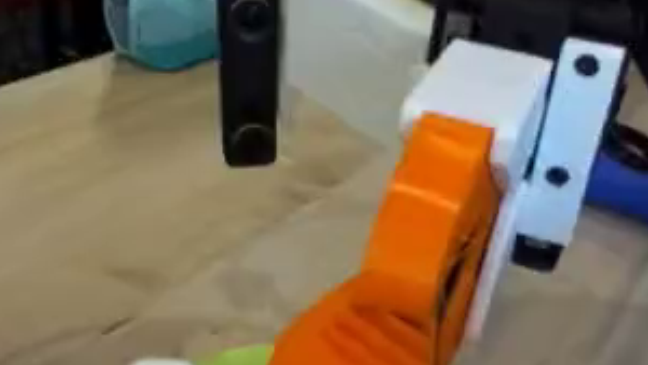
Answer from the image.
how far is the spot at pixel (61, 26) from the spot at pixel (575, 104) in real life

207.1 cm

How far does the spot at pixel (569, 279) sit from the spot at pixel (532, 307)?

4.7 cm

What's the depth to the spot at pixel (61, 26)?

213.1 cm

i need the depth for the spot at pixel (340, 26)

31.7 cm

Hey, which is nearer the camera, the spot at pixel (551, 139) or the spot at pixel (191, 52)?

the spot at pixel (551, 139)

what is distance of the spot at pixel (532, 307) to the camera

46.7 cm

